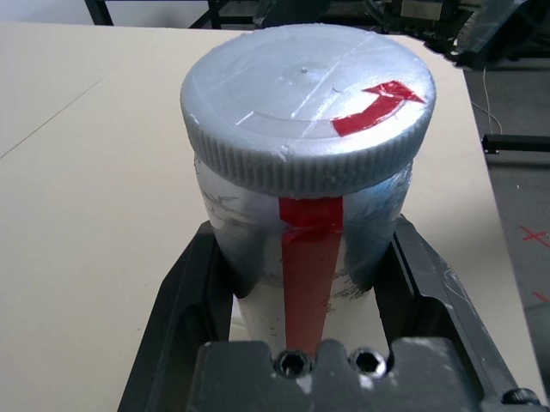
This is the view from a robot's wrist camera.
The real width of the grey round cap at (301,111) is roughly 46 mm.
